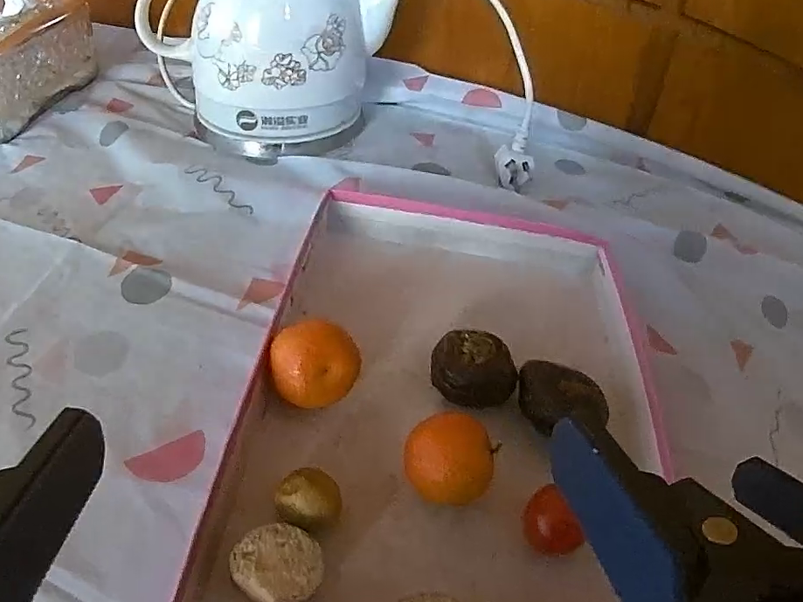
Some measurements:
Q: Imagine showing someone this image flipped left-to-right; which object would they see farther left, the dark brown wrinkled round fruit @ (x=473, y=368) or the orange fruit @ (x=313, y=360)?
A: the dark brown wrinkled round fruit
Q: Which way should I push the dark brown wrinkled round fruit @ (x=473, y=368) to get it farther from the orange fruit @ (x=313, y=360): left or right, from the camera's view?
A: right
